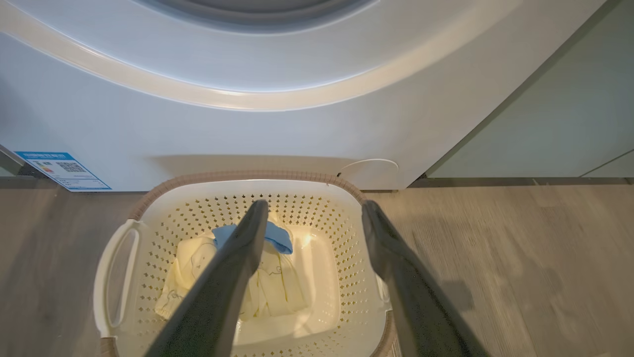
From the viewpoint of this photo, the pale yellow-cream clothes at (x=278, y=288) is 0.36m away.
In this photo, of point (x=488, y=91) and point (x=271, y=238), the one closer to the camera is point (x=488, y=91).
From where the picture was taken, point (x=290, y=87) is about 0.25m away.
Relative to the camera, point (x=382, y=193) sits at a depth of 0.50m.
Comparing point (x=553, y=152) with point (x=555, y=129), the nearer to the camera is point (x=555, y=129).
